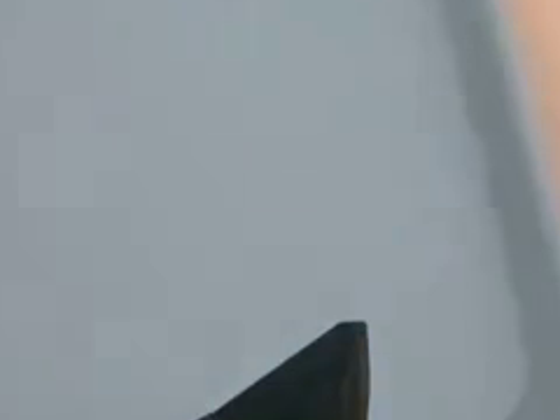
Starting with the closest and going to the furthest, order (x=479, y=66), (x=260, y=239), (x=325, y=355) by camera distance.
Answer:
1. (x=325, y=355)
2. (x=260, y=239)
3. (x=479, y=66)

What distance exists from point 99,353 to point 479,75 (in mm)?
194

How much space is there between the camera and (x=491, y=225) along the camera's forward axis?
31.3 cm

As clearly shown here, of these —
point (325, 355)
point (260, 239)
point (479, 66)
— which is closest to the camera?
point (325, 355)

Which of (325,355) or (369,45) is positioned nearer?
(325,355)

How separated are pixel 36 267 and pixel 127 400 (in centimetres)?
5.2

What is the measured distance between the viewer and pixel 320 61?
1.034ft

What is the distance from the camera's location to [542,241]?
312mm

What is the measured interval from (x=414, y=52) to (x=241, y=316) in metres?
0.139

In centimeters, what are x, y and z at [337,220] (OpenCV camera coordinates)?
(2.3, 0.4, 29.6)

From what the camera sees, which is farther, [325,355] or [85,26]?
[85,26]

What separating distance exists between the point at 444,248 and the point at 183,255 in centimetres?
10.4

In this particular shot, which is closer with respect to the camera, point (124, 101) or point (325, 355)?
point (325, 355)

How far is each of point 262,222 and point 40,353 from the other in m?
0.085

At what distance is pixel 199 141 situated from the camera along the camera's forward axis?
292 millimetres

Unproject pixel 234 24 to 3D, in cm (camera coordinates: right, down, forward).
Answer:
(-1.6, -7.3, 31.0)

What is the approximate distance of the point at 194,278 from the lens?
0.276m

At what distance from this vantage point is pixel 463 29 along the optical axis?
336 millimetres

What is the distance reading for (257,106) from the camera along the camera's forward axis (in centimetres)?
30.2

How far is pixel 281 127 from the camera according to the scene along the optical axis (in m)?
0.302

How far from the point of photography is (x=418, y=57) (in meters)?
0.328

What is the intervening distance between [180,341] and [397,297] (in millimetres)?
83

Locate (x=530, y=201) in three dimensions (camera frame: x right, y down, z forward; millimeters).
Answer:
(109, -4, 315)
